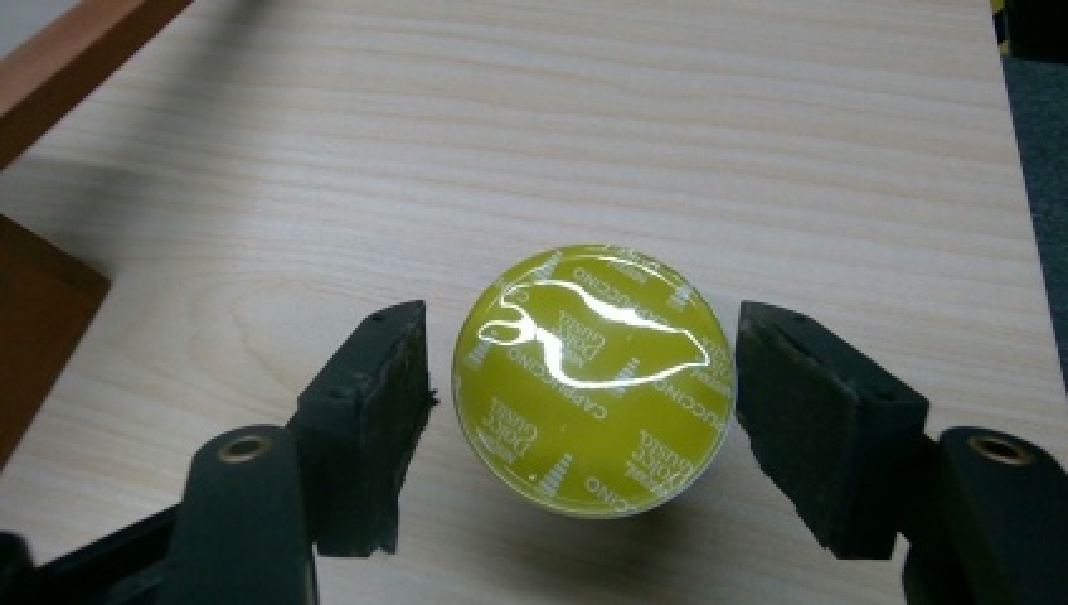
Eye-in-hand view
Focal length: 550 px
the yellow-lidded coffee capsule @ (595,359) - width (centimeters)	4
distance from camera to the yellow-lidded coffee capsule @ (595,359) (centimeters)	9
